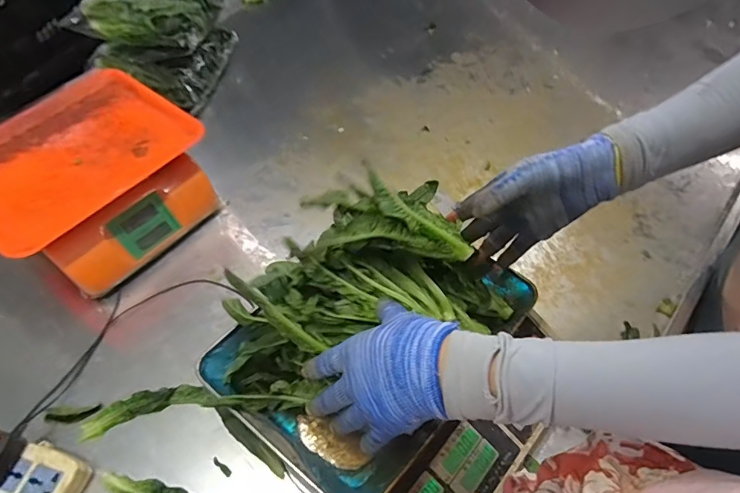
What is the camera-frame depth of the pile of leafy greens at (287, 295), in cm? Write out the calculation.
Opposite edges: (83, 423), (467, 260)
Physical size parallel to the image plane ~ 42.8 cm
Apparent size = sqrt((467 - 83)**2 + (423 - 260)**2) = 417 px
Focal length ~ 460 px
Distance = focal length * physical size / apparent size = 460 * 42.8 / 417 = 47.2 cm
